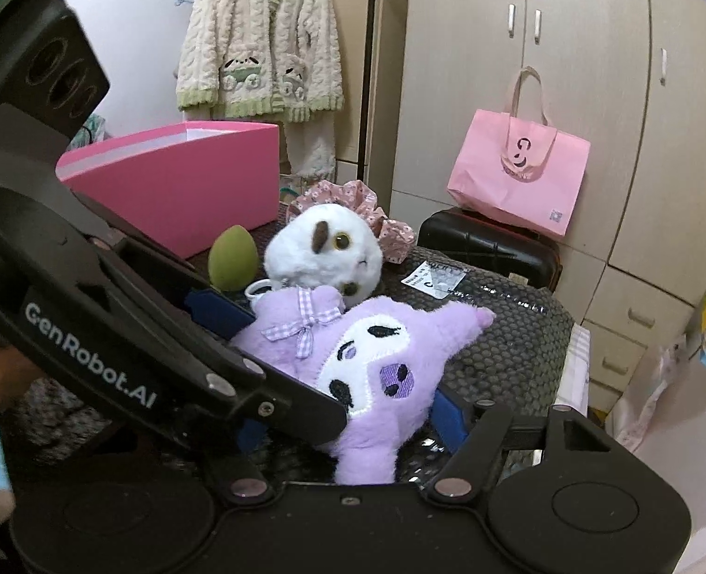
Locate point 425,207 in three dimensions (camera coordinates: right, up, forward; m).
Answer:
(0.224, 0.247, 1.039)

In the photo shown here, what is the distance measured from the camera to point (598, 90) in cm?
60.0

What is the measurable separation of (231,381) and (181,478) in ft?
0.100

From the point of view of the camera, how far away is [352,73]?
1.070m

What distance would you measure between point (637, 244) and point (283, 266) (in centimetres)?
94.2

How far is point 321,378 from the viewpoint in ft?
0.434

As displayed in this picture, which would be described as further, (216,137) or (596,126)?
(596,126)

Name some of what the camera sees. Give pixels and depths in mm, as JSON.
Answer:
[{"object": "open pink box", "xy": [178, 182], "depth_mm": 260}]

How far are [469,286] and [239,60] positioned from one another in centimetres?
95.9

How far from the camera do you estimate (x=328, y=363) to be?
0.133 m

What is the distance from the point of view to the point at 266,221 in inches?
14.71

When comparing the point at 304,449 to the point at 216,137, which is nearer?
the point at 304,449

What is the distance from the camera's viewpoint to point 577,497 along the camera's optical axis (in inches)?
1.65

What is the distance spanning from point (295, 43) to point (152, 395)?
3.955ft

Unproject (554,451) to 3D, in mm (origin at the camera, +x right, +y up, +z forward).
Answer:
(44, -35, 60)

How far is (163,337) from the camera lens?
0.070 meters

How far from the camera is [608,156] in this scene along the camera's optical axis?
66.0cm

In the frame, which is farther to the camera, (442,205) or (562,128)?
(442,205)
